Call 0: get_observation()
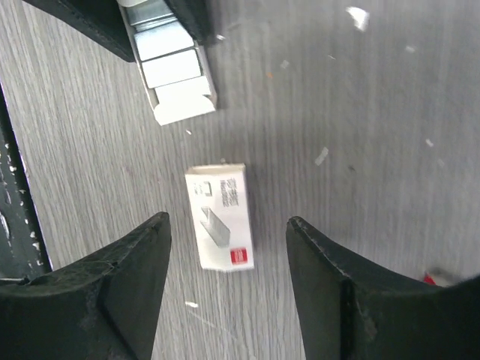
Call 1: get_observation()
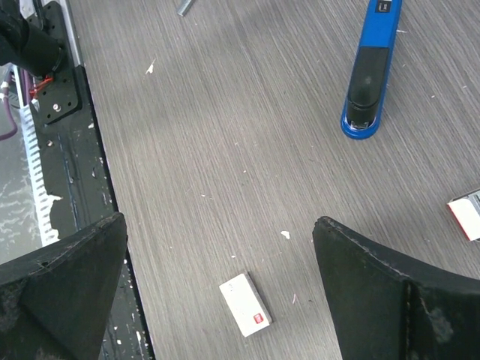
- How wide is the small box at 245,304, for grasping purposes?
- approx. 0.034 m
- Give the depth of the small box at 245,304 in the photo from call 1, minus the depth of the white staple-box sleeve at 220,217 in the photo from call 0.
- 0.162 m
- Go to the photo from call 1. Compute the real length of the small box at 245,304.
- approx. 0.056 m
